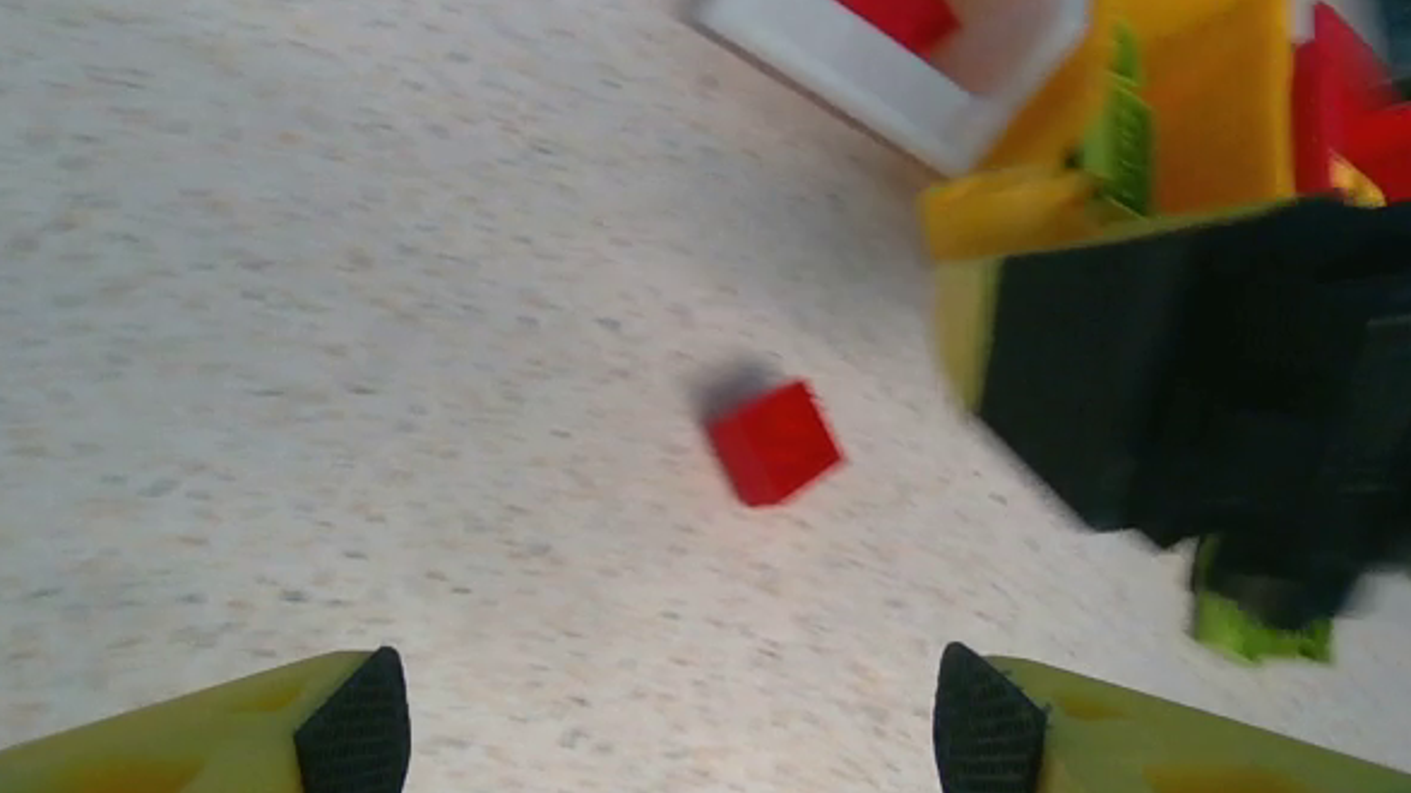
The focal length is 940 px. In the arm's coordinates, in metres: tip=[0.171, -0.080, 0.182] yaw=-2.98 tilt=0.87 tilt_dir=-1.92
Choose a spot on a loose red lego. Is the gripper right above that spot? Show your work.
Loose red lego: at (775, 438)
Going straight down, the gripper lands at: (331, 640)
Gap right in the picture: about 0.126 m
Gap up in the picture: about 0.062 m
Picture right, in the arm's axes = (cos(yaw), sin(yaw)) = (cos(-2.98), sin(-2.98)) = (-0.987, -0.161)
Picture up, in the arm's axes = (-sin(yaw), cos(yaw)) = (0.161, -0.987)
Move = gap right * picture right + gap up * picture up = 0.126 * (-0.987, -0.161) + 0.062 * (0.161, -0.987) = (-0.114, -0.081) m
New position = tip + move = (0.171, -0.080) + (-0.114, -0.081) = (0.057, -0.161) m
Length of the move = sqrt((-0.114)^2 + (-0.081)^2) = 0.140 m
Lined up (within 0.02 m)? 0.140 >= 0.02, so no
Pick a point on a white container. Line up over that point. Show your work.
White container: at (784, 1)
Going straight down, the gripper lands at: (331, 640)
Gap right in the picture: about 0.119 m
Gap up in the picture: about 0.206 m
Picture right, in the arm's axes = (cos(yaw), sin(yaw)) = (cos(-2.98), sin(-2.98)) = (-0.987, -0.161)
Picture up, in the arm's axes = (-sin(yaw), cos(yaw)) = (0.161, -0.987)
Move = gap right * picture right + gap up * picture up = 0.119 * (-0.987, -0.161) + 0.206 * (0.161, -0.987) = (-0.084, -0.222) m
New position = tip + move = (0.171, -0.080) + (-0.084, -0.222) = (0.087, -0.302) m
Length of the move = sqrt((-0.084)^2 + (-0.222)^2) = 0.237 m
Lined up to begin with (within 0.02 m)? 0.237 >= 0.02, so no
